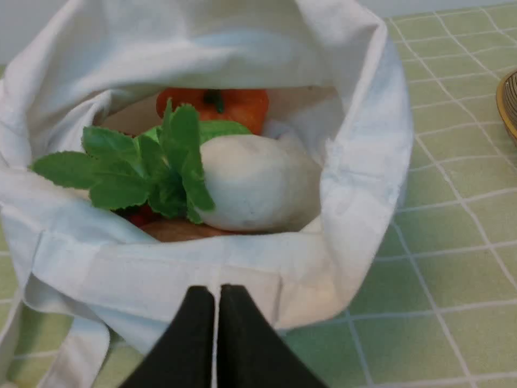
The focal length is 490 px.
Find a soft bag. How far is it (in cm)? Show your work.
Pixel: (193, 269)
Endpoints: (0, 216), (409, 99)
Size in the image = √((409 − 0)² + (216 − 99)²) = 425 px
Real size ≈ 18.3 cm
Depth = focal length × real size / size in the image = 490 × 18.3 / 425 = 21.1 cm
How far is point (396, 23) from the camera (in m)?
0.512
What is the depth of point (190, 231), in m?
0.237
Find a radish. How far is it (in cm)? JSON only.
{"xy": [260, 180], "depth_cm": 22.3}
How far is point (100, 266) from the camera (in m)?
0.208
